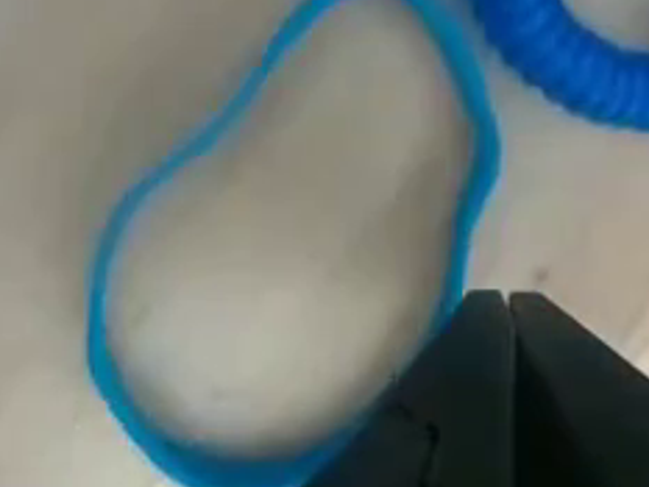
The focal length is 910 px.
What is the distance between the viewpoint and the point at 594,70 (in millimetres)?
102

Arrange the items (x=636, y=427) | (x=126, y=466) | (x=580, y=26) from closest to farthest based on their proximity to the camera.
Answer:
(x=636, y=427)
(x=580, y=26)
(x=126, y=466)

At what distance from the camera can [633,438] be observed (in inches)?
2.68

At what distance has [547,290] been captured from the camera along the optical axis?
125mm

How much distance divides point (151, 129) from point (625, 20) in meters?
0.060

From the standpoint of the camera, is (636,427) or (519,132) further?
(519,132)

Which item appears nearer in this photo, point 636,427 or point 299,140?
point 636,427

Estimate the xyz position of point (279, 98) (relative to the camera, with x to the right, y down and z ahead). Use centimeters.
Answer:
(-0.5, -1.7, 10.6)

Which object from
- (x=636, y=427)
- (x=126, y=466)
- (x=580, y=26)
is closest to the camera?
(x=636, y=427)

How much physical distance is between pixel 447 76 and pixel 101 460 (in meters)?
0.065

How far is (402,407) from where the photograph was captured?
7.5 cm

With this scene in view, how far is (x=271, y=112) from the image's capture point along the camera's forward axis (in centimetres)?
10.7

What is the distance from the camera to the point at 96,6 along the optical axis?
9.8 cm

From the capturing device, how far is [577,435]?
0.070 metres

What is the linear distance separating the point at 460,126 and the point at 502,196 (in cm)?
1.2

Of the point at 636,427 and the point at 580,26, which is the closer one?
the point at 636,427

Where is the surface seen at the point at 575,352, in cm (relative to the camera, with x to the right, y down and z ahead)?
(2.4, 1.0, 8.6)

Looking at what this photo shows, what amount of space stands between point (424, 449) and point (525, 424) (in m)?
0.022

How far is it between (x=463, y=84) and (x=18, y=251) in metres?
0.055

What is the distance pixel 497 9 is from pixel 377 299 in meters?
0.042

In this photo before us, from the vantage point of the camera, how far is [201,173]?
0.108 metres

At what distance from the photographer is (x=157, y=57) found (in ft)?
0.333

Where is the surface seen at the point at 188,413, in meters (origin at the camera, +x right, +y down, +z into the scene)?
(-0.017, 0.022, 0.121)
